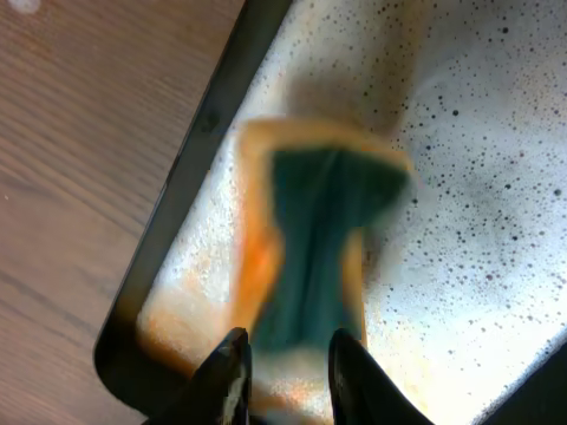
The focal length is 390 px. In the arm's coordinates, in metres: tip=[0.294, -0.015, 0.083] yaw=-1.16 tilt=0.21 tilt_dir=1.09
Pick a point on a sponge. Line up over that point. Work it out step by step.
Sponge: at (324, 176)
Where the gripper would land: (305, 258)
Error right in the image ≈ 0.005 m
Error up in the image ≈ 0.029 m
Image right, in the arm's axes = (cos(yaw), sin(yaw)) = (cos(-1.16), sin(-1.16)) = (0.399, -0.917)
Image up, in the arm's axes = (-sin(yaw), cos(yaw)) = (0.917, 0.399)
Move = error right · image right + error up · image up = 0.005 · (0.399, -0.917) + 0.029 · (0.917, 0.399) = (0.029, 0.007) m
Target = tip + move = (0.294, -0.015) + (0.029, 0.007) = (0.323, -0.008) m
Length of the move = √(0.029² + 0.007²) = 0.030 m
Lined up before the move (within 0.02 m)? 0.030 ≥ 0.02, so no
